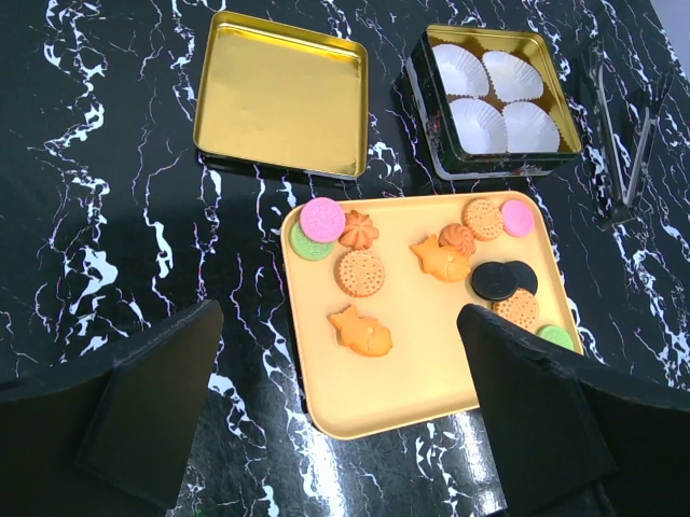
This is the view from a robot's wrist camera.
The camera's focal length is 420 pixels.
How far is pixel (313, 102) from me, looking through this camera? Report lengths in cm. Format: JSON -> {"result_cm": 46.1}
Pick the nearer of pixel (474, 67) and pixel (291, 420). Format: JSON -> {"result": "pixel (291, 420)"}
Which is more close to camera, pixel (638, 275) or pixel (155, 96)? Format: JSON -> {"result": "pixel (155, 96)"}
